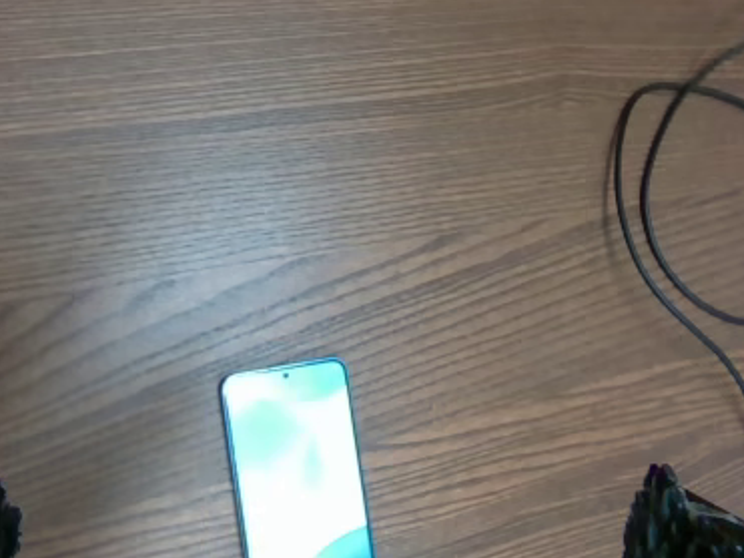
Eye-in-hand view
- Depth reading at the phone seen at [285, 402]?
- About 379 mm
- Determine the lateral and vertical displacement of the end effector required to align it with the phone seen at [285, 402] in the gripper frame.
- Left 26 mm, down 157 mm
